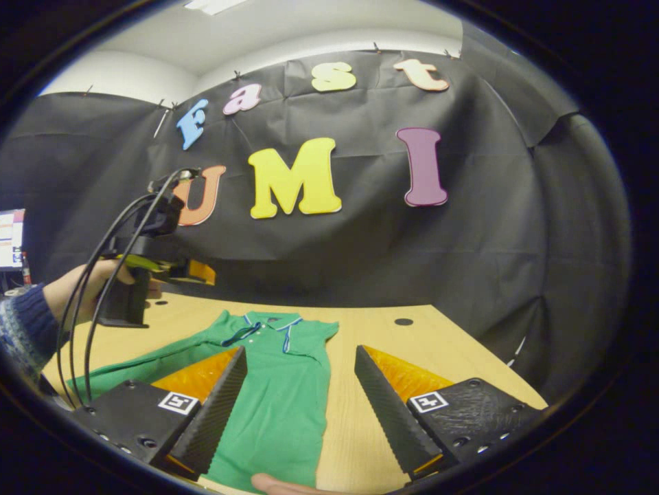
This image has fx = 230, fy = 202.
Q1. How far does point (168, 113) lie from the point of view of this shot?
A1. 94.6 centimeters

Q2. How far does point (393, 306) lie from the point of view of this shot?
A2. 71.6 centimeters

Q3. How far does point (214, 174) lie from the point of view of this shot?
A3. 82.7 centimeters

Q4. How far does point (276, 344) lie from the point of view of this shot?
A4. 45.0 centimeters

Q5. How far does point (260, 407) lie from the point of view of this shot?
A5. 23.9 centimeters

Q6. How far does point (246, 338) lie from the point of view of this shot?
A6. 45.9 centimeters

